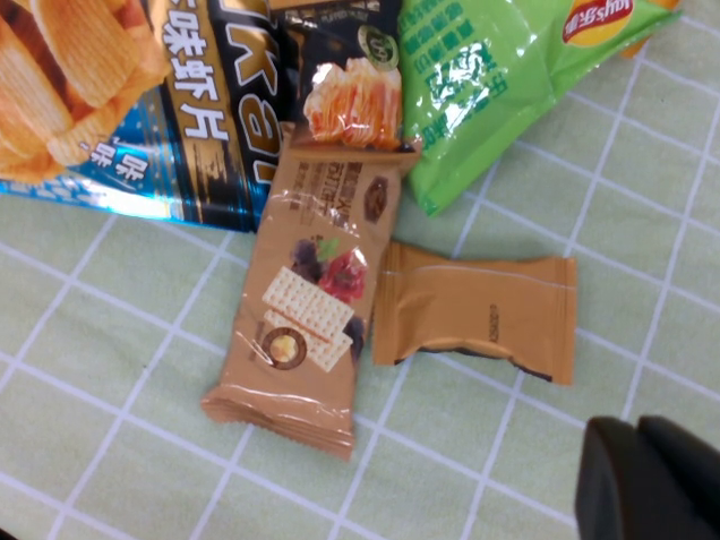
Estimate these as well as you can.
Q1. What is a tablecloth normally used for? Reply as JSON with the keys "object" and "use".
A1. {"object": "tablecloth", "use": "covering a table to protect or decorate it"}

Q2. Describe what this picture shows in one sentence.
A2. Several packaged snacks, including chip bags and brown wrapped packets, lie on a pale green cloth with a white grid, with a dark gripper part at the lower right.

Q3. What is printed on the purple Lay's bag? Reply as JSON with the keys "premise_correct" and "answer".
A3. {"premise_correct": false, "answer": "The Lay's bag is green, not purple; it has the Lay's logo and Chinese text on it."}

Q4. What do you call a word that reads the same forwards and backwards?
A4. It is called a palindrome.

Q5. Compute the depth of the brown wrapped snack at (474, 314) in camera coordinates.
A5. Somewhere near 275 millimetres.

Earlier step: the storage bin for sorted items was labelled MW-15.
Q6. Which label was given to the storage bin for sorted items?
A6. MW-15

